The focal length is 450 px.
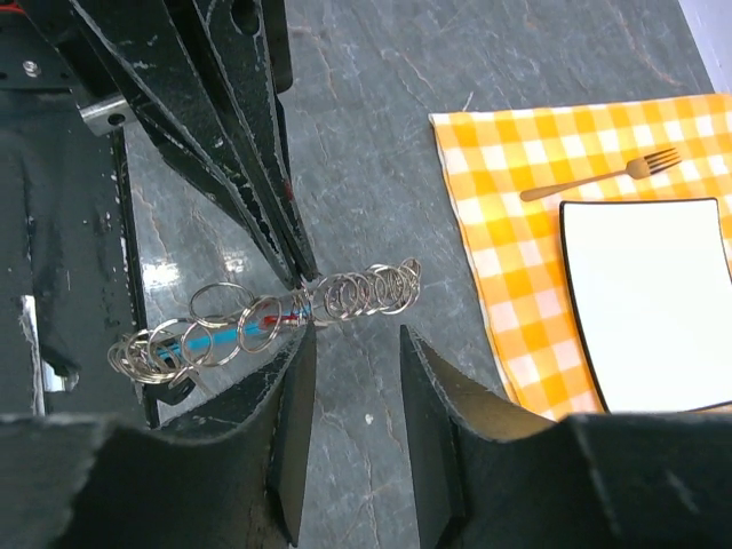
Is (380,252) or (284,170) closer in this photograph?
(284,170)

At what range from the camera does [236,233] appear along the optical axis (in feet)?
1.170

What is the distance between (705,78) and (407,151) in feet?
1.494

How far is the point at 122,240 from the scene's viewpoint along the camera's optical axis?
332 mm

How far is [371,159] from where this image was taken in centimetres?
40.7

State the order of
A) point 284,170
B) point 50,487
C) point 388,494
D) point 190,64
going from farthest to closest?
point 388,494, point 284,170, point 190,64, point 50,487

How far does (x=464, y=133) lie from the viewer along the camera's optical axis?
1.418 ft

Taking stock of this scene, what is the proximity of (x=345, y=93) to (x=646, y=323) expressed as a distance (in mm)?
363

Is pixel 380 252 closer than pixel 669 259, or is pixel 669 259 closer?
pixel 380 252

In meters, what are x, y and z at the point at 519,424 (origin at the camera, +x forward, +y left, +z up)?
(0.071, -0.025, -0.024)

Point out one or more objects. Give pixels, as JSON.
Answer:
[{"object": "keyring", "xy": [366, 292]}, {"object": "small key", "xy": [259, 325]}]

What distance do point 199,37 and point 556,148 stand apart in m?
0.433

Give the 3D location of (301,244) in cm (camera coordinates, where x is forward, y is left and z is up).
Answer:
(14.4, 2.0, 1.0)

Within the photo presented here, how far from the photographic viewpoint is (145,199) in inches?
13.53

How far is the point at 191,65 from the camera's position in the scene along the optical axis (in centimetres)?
11.6

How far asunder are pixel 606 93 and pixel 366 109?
0.303m

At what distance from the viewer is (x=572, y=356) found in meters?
0.408

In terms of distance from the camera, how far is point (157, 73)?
113mm
